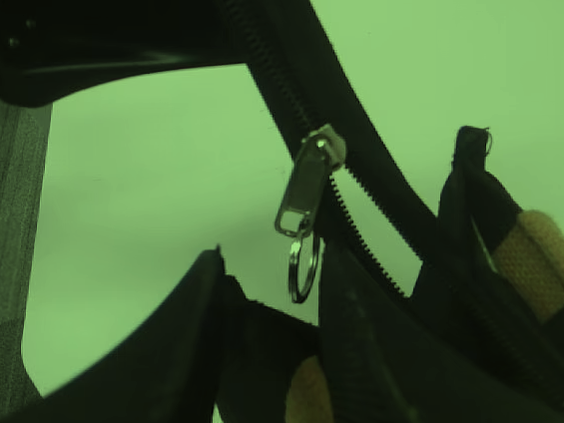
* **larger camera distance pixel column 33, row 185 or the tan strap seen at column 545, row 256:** pixel column 33, row 185
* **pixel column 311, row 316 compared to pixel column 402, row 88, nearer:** pixel column 311, row 316
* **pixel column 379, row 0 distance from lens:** 49 cm
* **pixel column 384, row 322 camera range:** 9 cm
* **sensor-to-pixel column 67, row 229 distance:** 41 cm
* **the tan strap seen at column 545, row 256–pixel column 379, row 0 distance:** 42 cm
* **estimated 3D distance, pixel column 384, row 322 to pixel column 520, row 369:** 6 cm
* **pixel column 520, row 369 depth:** 12 cm
